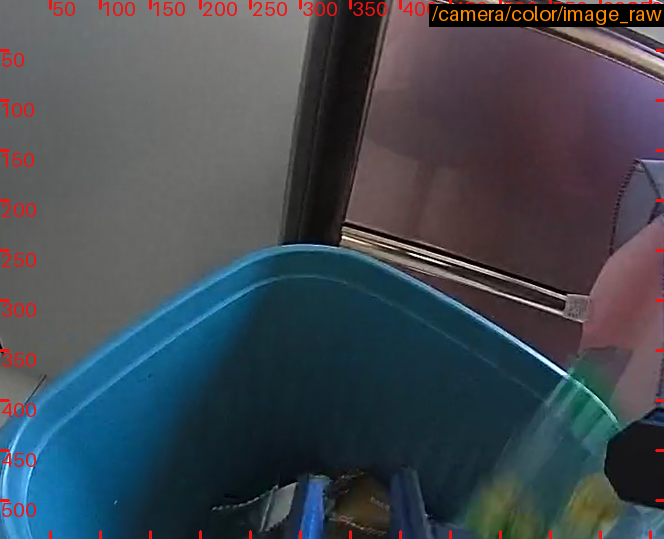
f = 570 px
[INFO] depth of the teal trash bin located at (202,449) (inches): 10.1
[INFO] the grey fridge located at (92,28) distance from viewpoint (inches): 19.8
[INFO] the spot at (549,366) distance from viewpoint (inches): 8.4
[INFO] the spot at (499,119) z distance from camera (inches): 21.9
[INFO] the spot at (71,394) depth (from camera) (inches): 7.0
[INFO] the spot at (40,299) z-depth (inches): 30.7
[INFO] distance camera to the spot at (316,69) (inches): 20.2
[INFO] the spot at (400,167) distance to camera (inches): 24.5
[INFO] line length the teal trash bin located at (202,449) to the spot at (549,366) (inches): 6.4
